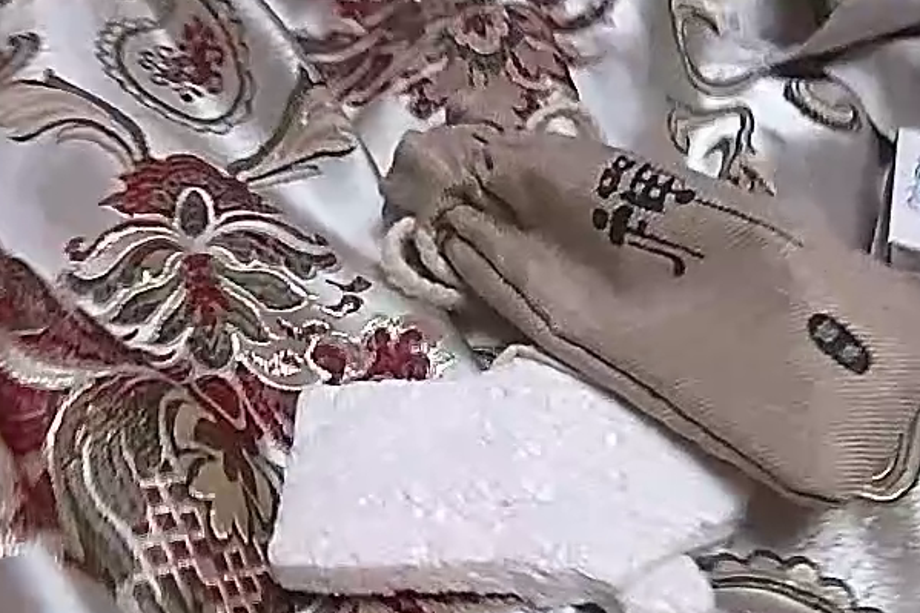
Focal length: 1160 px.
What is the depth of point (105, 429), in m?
0.221
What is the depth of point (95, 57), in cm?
33.3
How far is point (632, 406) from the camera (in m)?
0.247
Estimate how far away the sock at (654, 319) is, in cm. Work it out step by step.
True size ≈ 5.2 cm
Edges: (611, 395), (731, 186)
Size in the image = √((731 − 611)² + (395 − 186)²) = 241 px
Depth = focal length × true size ÷ size in the image = 1160 × 5.2 ÷ 241 = 25.0 cm
